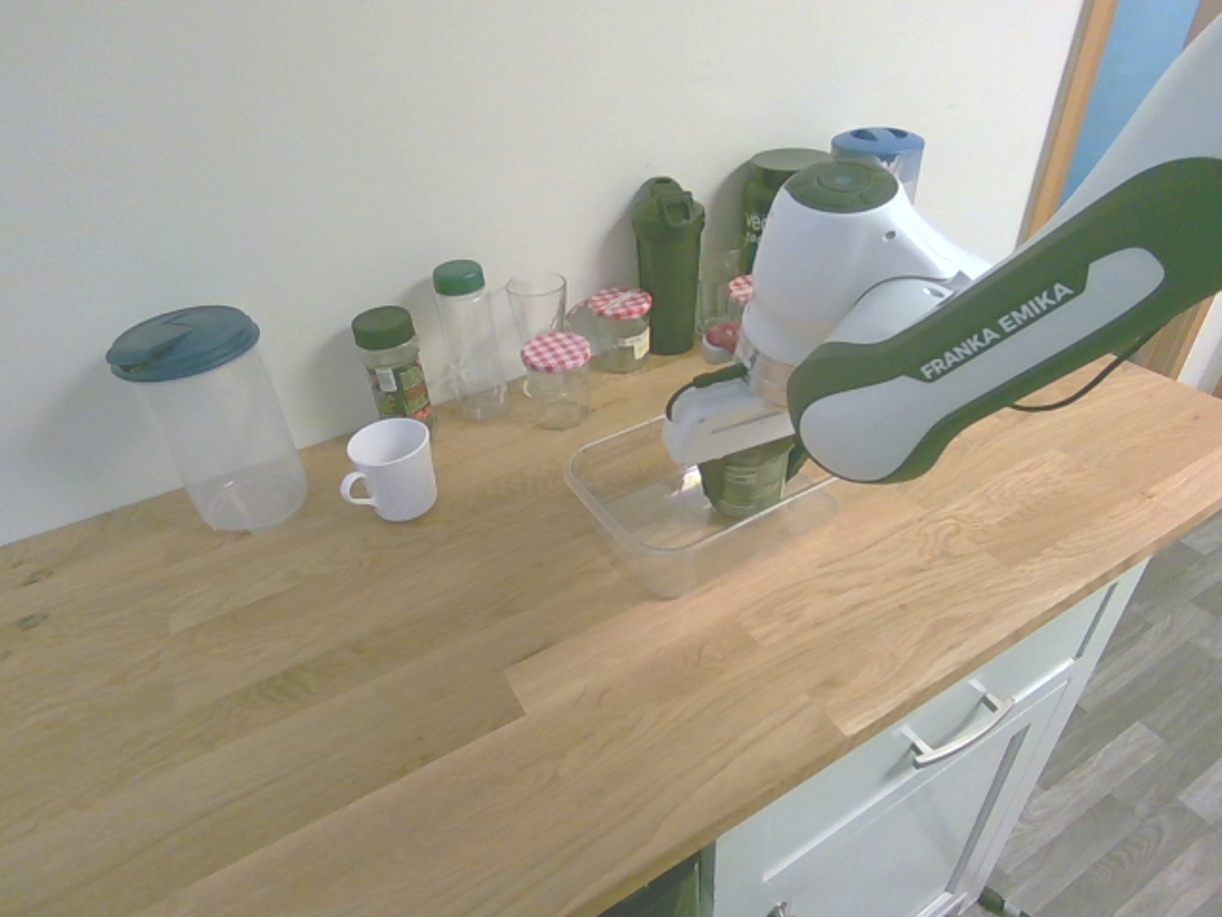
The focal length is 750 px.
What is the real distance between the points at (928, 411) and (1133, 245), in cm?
12.3
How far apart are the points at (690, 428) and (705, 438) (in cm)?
2.5
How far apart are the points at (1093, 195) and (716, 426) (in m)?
0.333
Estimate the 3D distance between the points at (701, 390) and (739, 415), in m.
0.047
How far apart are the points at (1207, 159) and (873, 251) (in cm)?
19.2
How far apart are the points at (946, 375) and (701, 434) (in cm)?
25.1
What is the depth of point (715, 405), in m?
0.596
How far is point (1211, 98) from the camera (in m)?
0.296
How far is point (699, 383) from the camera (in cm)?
58.7
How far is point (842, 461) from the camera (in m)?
0.453
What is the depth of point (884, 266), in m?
0.481
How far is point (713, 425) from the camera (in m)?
0.614
